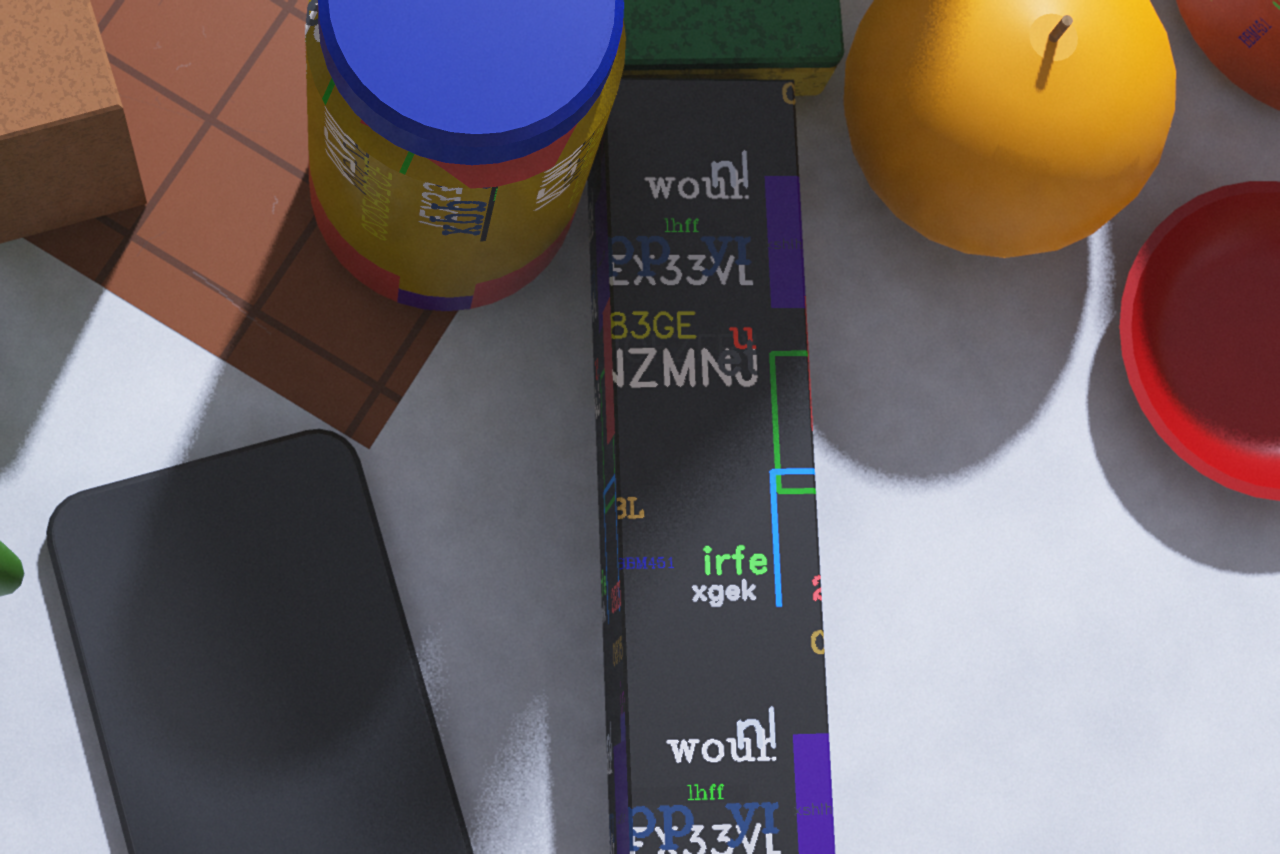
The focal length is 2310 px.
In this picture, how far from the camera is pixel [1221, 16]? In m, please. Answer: about 0.586 m
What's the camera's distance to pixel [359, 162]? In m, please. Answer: about 0.476 m
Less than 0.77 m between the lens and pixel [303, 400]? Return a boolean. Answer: true
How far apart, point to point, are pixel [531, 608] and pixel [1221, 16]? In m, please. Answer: about 0.230 m
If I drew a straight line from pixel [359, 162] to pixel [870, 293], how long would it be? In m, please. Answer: about 0.160 m
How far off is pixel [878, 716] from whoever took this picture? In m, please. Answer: about 0.561 m
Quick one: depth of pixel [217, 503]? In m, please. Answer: about 0.543 m
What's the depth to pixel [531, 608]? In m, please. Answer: about 0.555 m
